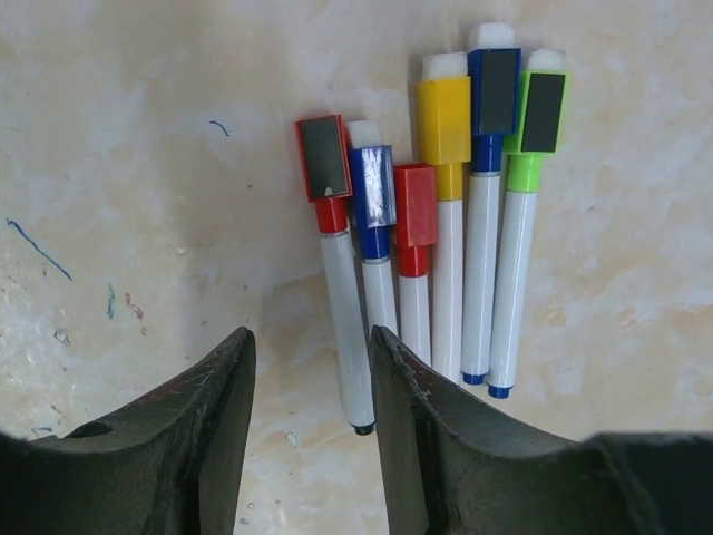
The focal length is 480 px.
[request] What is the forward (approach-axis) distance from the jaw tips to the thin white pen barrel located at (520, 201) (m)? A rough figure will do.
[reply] Approx. 0.03 metres
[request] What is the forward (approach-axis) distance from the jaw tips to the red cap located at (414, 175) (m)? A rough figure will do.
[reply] Approx. 0.03 metres
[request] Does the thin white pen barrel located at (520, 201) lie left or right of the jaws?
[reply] Right
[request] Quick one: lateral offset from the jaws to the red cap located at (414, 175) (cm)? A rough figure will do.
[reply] Right by 3 centimetres
